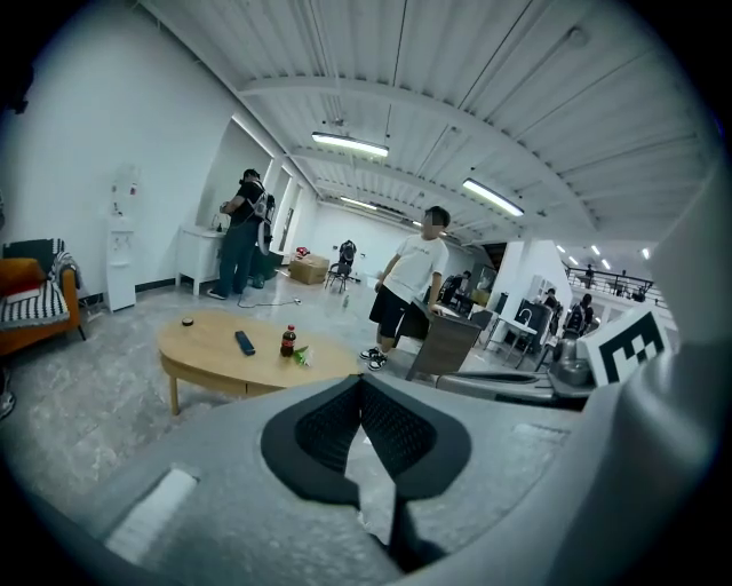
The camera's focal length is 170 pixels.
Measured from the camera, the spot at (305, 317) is 2.32m away.
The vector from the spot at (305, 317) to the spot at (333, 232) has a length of 3.65m.
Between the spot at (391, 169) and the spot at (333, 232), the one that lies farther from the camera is the spot at (333, 232).
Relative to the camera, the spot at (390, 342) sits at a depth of 1.74m.
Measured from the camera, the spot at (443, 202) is 3.83m away.
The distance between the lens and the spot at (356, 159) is 3.10m.
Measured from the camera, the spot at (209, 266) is 1.82m away.
